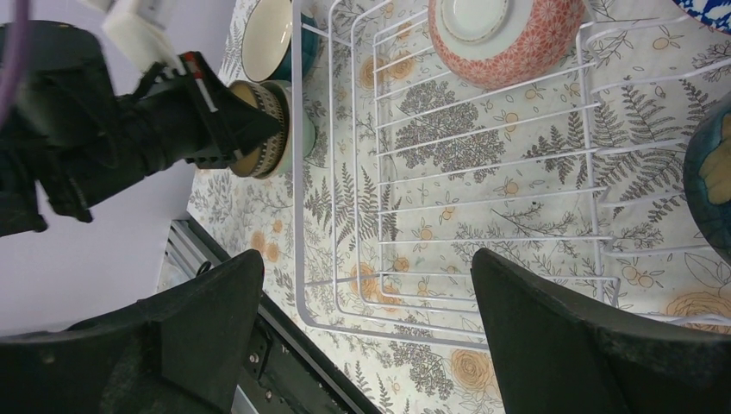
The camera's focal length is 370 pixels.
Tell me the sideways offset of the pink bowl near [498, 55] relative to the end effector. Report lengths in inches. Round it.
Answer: 4 in to the right.
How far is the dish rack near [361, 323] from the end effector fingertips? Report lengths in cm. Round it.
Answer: 29 cm.
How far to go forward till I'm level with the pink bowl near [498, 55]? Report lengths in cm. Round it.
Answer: 17 cm.
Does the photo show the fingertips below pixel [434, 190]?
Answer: Yes.
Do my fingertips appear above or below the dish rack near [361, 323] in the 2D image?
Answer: Above.
